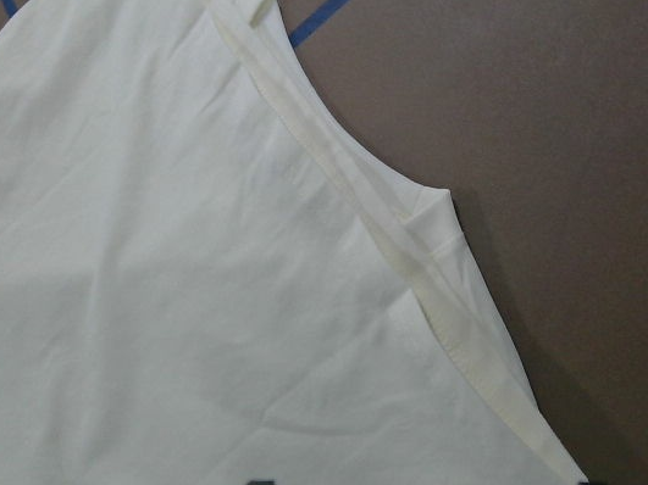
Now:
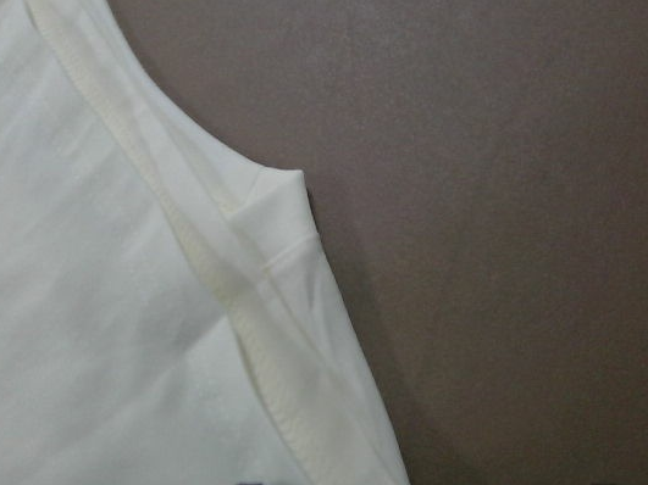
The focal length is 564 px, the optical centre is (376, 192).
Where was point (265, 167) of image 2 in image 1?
[424, 186]
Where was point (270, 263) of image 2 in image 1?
[433, 253]
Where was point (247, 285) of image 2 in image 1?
[419, 265]
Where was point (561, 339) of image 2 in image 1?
[635, 297]
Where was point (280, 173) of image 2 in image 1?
[434, 191]
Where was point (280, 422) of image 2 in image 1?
[448, 350]
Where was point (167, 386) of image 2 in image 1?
[377, 328]
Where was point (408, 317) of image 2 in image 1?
[527, 283]
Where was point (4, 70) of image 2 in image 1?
[244, 124]
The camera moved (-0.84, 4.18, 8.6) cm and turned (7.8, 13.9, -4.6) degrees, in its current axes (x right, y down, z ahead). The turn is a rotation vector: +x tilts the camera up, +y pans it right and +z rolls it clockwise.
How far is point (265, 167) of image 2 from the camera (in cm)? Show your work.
In image 1: (424, 186)
Lens distortion: small
Without the rotation = (424, 186) rotated by (-7.8, -13.9, 4.6) degrees = (283, 262)
Shift in y = 262 - 167 = 95 px
Pixels from centre = 262 - 192 = 70 px
Depth = (focal length × move down - pixels from centre × move ahead) / shift = (564 × 4.18 - 70 × 8.6) / 95 = (2357.52 - 602) / 95 = 1755.52 / 95 = 18.5 cm
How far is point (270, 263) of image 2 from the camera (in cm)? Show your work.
In image 1: (433, 253)
Lens distortion: small
Without the rotation = (433, 253) rotated by (-7.8, -13.9, 4.6) degrees = (287, 332)
Shift in y = 332 - 263 = 69 px
Pixels from centre = 332 - 192 = 140 px
Depth = (focal length × move down - pixels from centre × move ahead) / shift = (564 × 4.18 - 140 × 8.6) / 69 = (2357.52 - 1204) / 69 = 1153.52 / 69 = 16.7 cm
